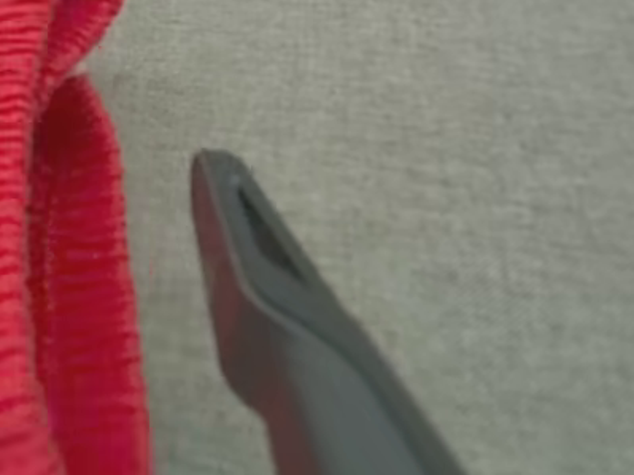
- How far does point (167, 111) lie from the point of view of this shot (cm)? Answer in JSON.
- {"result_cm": 16.3}
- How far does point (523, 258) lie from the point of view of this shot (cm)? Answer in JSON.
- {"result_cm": 15.3}
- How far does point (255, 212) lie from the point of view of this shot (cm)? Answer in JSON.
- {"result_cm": 9.6}
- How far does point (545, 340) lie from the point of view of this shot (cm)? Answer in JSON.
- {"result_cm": 14.4}
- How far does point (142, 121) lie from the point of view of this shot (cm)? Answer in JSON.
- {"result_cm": 16.1}
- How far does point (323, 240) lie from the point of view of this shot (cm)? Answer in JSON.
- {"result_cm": 15.0}
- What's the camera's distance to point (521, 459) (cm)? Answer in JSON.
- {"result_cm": 13.2}
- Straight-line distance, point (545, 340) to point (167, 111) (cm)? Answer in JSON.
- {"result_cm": 7.9}
